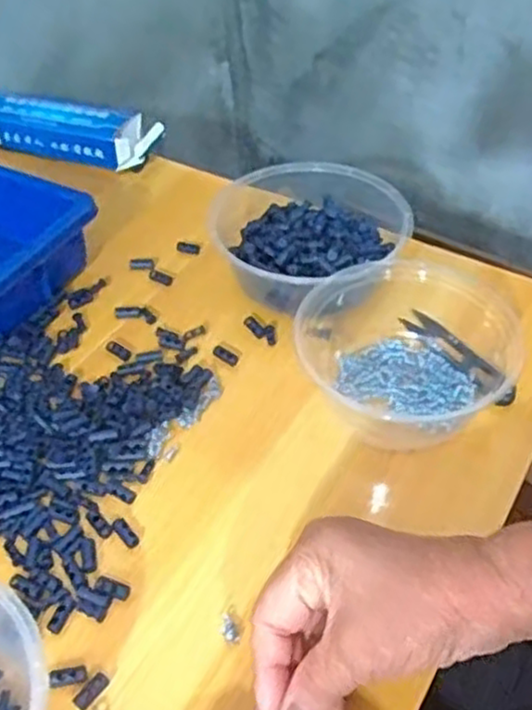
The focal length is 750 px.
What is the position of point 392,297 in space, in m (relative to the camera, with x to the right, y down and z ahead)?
(0.094, -0.043, 0.554)

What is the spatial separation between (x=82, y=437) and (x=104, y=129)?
1.119 ft

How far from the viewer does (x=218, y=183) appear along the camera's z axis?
2.234 feet

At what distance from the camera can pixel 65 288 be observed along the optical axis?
57.3 cm

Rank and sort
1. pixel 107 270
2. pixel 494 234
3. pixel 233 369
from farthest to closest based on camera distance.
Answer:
pixel 494 234 → pixel 107 270 → pixel 233 369

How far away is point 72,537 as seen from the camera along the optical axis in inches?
16.53

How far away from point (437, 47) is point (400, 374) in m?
0.57

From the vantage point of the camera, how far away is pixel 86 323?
1.806 ft

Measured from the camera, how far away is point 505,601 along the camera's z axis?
0.29 meters

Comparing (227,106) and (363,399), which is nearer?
(363,399)

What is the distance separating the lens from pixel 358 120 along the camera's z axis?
1.03m

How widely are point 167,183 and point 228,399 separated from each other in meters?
0.27

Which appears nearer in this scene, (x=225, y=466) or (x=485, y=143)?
(x=225, y=466)

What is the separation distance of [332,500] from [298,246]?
0.639ft

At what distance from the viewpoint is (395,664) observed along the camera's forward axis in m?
0.30

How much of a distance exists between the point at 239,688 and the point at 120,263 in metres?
0.35

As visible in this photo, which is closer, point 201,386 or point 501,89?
point 201,386

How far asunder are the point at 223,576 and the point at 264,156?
2.763 feet

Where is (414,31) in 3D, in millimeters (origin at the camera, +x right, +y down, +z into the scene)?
(179, -388, 904)

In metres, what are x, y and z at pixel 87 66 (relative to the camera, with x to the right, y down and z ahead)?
(-0.199, -0.323, 0.853)

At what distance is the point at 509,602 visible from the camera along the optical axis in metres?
0.29

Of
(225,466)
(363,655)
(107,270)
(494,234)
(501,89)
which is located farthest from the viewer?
(494,234)

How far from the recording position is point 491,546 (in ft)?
1.00
